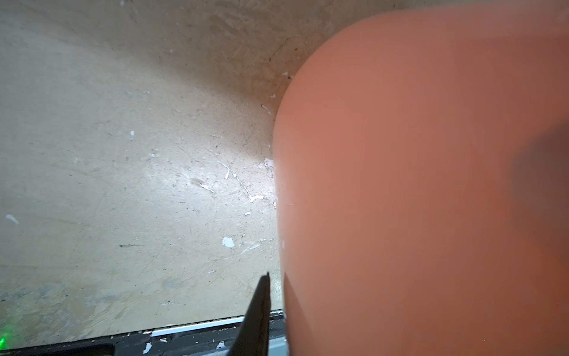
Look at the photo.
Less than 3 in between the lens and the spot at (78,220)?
no
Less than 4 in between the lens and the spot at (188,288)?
no
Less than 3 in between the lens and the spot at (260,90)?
no
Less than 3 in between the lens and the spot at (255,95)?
no
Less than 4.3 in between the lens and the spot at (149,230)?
no
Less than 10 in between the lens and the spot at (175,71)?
yes
